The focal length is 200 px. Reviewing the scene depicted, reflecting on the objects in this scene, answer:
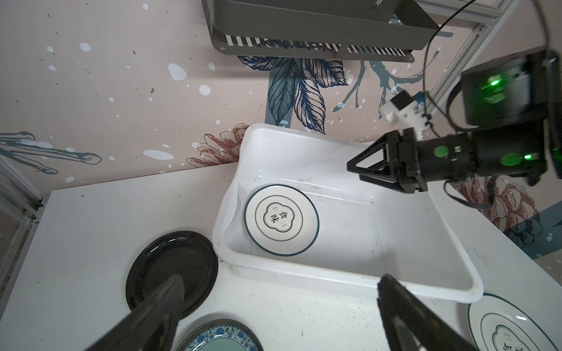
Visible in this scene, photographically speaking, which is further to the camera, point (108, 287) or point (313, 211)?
point (313, 211)

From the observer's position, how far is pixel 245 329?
0.324 meters

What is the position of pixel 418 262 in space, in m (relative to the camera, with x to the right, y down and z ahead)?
(0.287, 0.177, 0.410)

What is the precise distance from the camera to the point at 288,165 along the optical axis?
21.09 inches

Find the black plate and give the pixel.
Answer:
(171, 271)

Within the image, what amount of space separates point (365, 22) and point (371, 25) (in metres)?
0.014

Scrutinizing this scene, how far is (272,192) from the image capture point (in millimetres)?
520

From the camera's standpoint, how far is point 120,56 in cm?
34.8

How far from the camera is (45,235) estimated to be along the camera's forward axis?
379 mm

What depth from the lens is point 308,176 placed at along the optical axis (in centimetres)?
55.8

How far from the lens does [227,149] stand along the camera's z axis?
0.568m

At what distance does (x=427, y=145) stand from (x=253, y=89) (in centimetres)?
37.5

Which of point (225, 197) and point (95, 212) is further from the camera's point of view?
point (95, 212)

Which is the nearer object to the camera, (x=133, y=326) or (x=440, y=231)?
(x=133, y=326)

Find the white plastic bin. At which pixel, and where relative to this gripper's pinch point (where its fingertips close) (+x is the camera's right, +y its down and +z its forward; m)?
(303, 273), offset (0.034, 0.081, 0.178)

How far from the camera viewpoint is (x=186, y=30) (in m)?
0.360

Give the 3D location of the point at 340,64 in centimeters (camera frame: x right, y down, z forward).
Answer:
(16.3, -26.9, 53.0)

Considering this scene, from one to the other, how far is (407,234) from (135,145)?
0.657m

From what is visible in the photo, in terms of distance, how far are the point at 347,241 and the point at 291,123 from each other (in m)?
0.343
